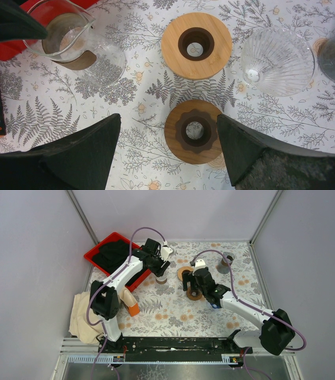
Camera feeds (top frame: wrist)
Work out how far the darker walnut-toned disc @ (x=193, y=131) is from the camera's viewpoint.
29.2 cm
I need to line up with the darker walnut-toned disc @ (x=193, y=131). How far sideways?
right by 4.3 cm
